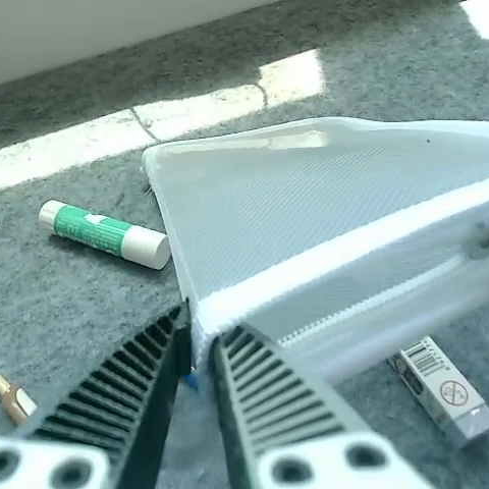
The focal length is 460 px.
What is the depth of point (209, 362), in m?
0.113
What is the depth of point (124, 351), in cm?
10.2
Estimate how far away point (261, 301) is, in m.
0.113
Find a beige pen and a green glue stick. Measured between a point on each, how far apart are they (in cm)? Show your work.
Beige pen: at (16, 402), depth ≈ 20.7 cm
Green glue stick: at (141, 245), depth ≈ 24.6 cm
Offset in the image plane ≈ 8.7 cm
Depth offset = 24.6 − 20.7 = 3.9 cm
Straight-line distance = √(offset in the image plane² + depth offset²) = √(8.7² + 3.9²) = 9.5 cm
